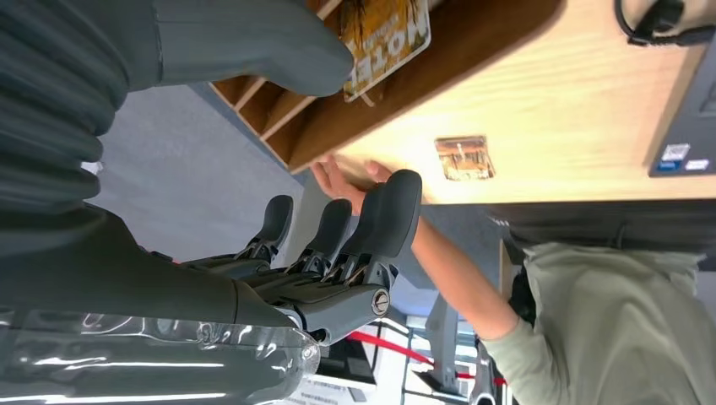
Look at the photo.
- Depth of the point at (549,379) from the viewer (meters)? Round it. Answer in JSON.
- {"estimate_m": 0.65}
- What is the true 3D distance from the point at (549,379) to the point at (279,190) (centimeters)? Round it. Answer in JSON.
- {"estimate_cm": 196}
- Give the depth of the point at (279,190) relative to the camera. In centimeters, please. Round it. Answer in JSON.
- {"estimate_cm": 239}
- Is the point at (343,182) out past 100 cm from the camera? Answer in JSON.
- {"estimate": false}
